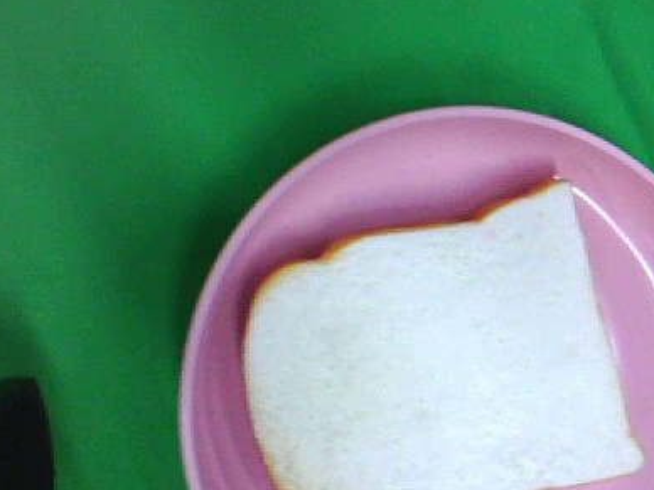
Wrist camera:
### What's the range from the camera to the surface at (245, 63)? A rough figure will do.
31 cm.

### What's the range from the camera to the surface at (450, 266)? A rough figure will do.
29 cm.

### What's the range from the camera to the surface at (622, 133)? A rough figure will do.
33 cm.

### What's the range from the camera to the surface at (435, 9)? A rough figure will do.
32 cm.

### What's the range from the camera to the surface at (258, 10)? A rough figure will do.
31 cm.

